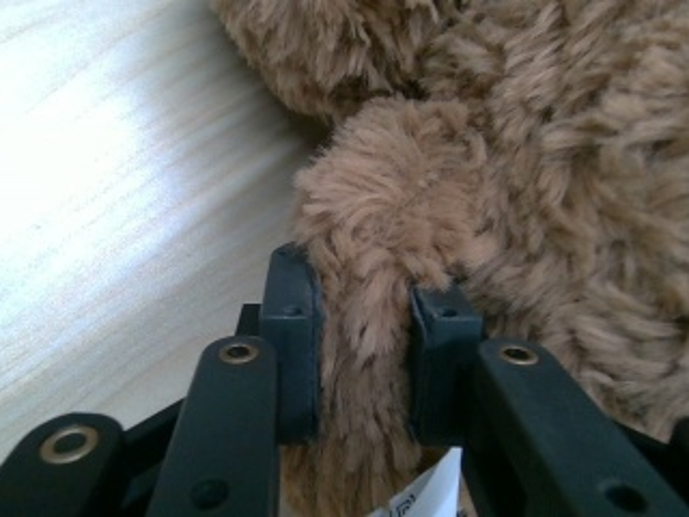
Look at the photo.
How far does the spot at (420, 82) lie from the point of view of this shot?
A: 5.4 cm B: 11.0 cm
B

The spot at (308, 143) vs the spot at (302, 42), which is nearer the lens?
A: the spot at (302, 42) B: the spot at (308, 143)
A

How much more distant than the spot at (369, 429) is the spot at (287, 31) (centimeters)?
3.2 cm

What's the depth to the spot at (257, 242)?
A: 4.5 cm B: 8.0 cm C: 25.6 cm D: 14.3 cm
D

